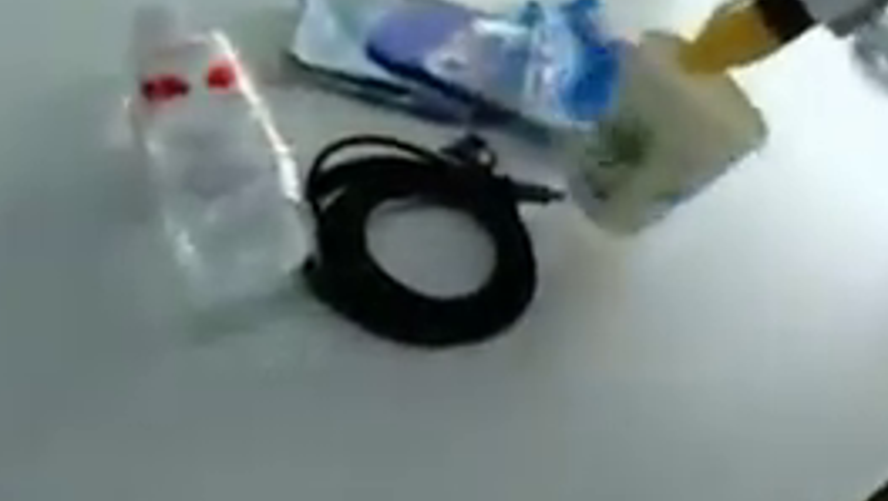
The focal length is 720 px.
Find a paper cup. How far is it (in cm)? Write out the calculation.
Pixel: (674, 129)
Opposite edges: (617, 91), (694, 193)
Span in pixels = √((694 - 617)² + (193 - 91)²) = 128 px
True span ≈ 5.4 cm
Depth = focal length × true span / span in pixels = 720 × 5.4 / 128 = 30.4 cm
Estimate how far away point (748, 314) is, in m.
0.34
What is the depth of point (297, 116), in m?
0.37
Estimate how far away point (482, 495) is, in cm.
23.5
